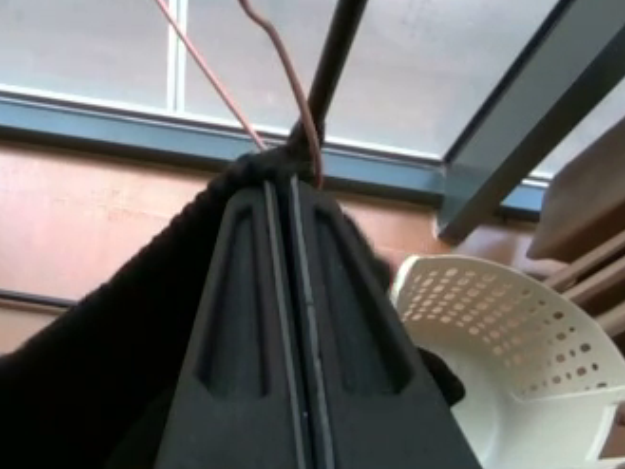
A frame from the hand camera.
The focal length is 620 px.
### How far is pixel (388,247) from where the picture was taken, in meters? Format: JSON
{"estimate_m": 1.473}

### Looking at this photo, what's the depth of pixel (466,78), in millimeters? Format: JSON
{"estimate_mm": 1268}

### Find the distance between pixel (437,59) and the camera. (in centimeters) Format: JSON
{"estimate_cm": 122.2}

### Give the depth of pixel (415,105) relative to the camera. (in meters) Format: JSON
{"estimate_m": 1.356}

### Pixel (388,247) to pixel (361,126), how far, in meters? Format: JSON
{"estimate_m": 0.291}

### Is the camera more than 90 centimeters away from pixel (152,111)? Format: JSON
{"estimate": true}

